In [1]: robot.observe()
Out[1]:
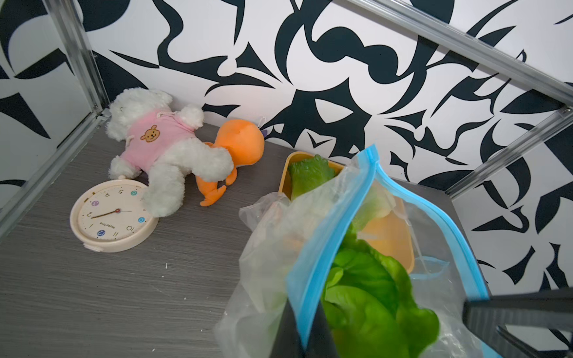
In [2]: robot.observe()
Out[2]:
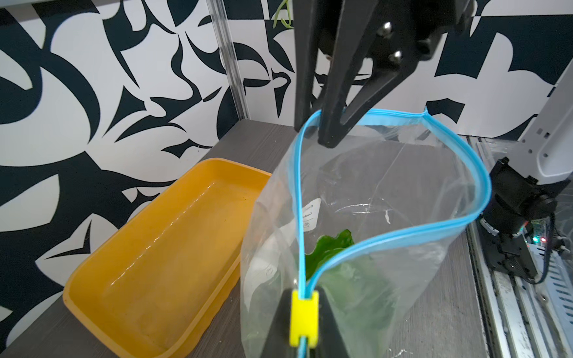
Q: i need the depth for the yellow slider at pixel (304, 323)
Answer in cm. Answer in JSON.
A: {"estimate_cm": 6.9}
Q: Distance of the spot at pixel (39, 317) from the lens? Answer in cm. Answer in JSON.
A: {"estimate_cm": 41.2}
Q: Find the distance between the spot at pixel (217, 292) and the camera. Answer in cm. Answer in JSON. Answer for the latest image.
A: {"estimate_cm": 33.7}
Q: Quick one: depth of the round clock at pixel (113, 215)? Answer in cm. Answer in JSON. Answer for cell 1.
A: {"estimate_cm": 41.0}
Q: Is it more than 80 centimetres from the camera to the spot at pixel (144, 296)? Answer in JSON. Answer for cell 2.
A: {"estimate": false}
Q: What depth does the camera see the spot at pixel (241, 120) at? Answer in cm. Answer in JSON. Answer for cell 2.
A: {"estimate_cm": 83.6}
